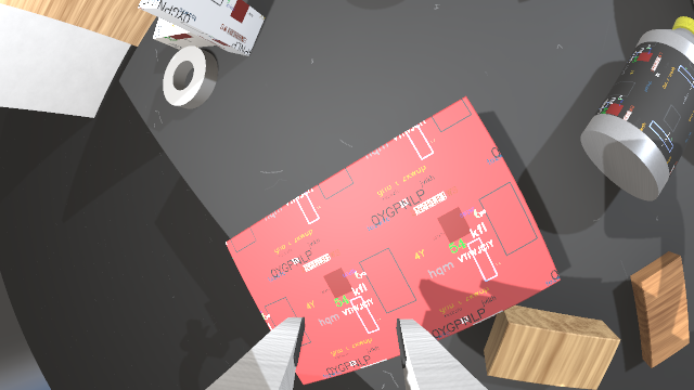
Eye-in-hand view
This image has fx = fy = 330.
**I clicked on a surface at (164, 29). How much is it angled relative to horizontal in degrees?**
1

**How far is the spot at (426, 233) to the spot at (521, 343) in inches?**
4.2

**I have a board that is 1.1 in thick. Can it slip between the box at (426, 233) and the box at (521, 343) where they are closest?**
No

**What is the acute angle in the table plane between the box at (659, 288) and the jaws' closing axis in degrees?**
64

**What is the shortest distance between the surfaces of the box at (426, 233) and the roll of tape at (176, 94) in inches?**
5.8

